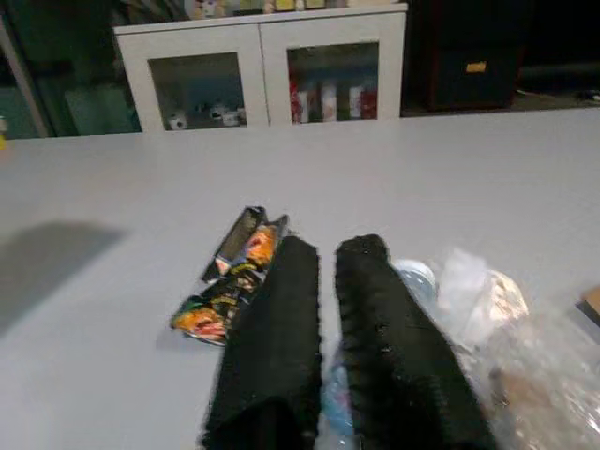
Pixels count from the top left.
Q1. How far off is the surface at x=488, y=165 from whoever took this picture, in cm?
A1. 43.2 cm

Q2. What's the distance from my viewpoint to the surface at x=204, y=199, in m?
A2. 0.402 m

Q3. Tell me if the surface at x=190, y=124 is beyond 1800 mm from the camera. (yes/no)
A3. No

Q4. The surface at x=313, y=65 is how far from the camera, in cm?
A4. 100.3 cm

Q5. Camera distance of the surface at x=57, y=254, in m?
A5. 0.321 m

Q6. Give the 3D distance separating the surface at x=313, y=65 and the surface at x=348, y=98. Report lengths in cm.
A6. 16.6 cm

